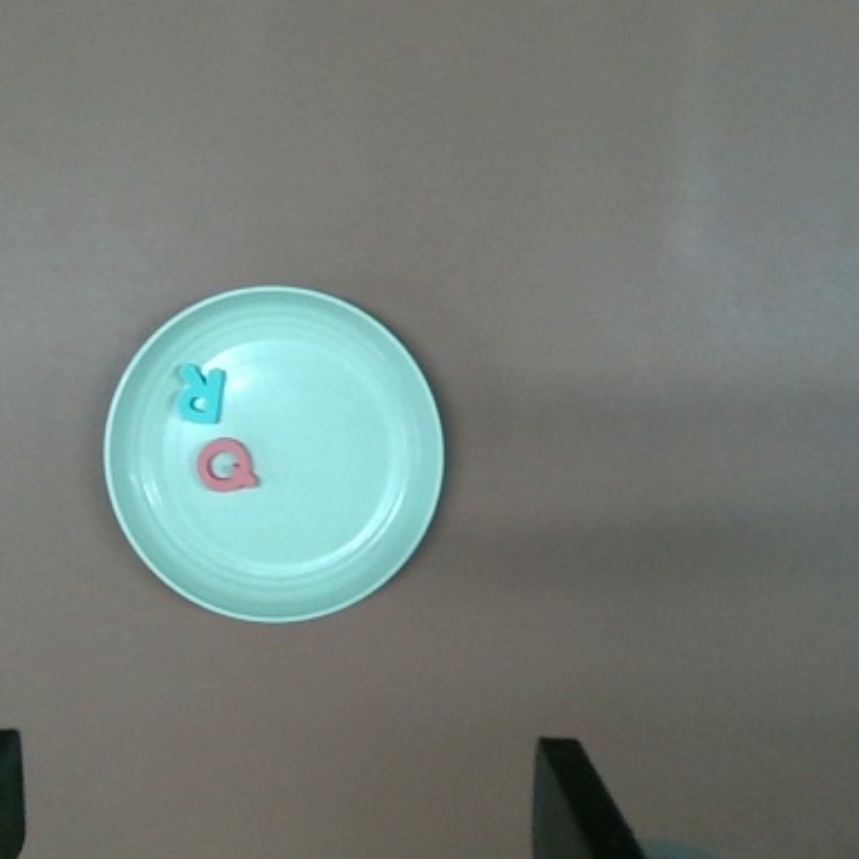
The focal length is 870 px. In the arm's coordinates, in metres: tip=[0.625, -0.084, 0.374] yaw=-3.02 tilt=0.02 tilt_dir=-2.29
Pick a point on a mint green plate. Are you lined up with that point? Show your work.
Mint green plate: at (294, 537)
Going straight down, the gripper lands at: (308, 508)
Offset right in the image ≈ -0.009 m
Offset up in the image ≈ -0.018 m
Image right, in the arm's axes = (cos(yaw), sin(yaw)) = (cos(-3.02), sin(-3.02)) = (-0.993, -0.121)
Image up, in the arm's axes = (-sin(yaw), cos(yaw)) = (0.121, -0.993)
Move = offset right × image right + offset up × image up = -0.009 × (-0.993, -0.121) + (-0.018) × (0.121, -0.993) = (0.007, 0.019) m
New position = tip + move = (0.625, -0.084) + (0.007, 0.019) = (0.632, -0.065) m
Length of the move = √(0.007² + 0.019²) = 0.02025 m
Lined up (within 0.02 m)? 0.02025 ≥ 0.02, so no
